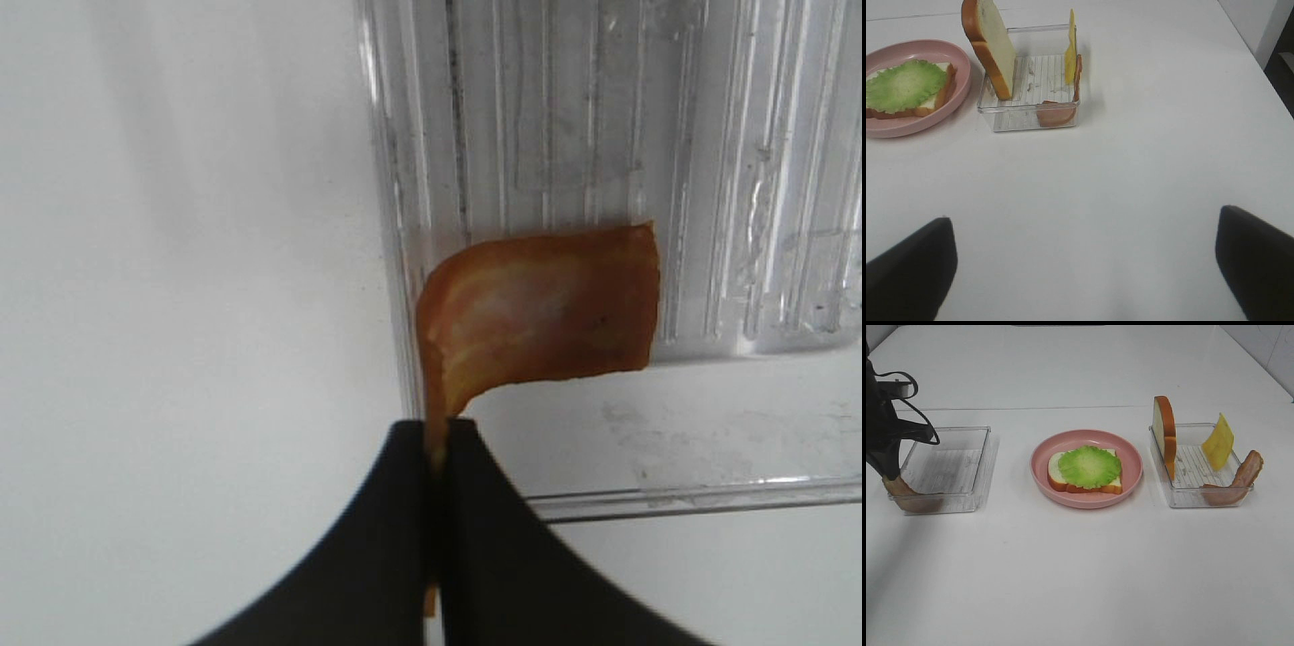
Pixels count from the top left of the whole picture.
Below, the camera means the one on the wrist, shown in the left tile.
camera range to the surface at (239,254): 176 mm
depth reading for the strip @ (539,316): 179 mm
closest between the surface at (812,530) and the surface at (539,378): The surface at (539,378)
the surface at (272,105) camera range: 161 mm
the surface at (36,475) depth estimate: 206 mm
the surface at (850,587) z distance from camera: 230 mm
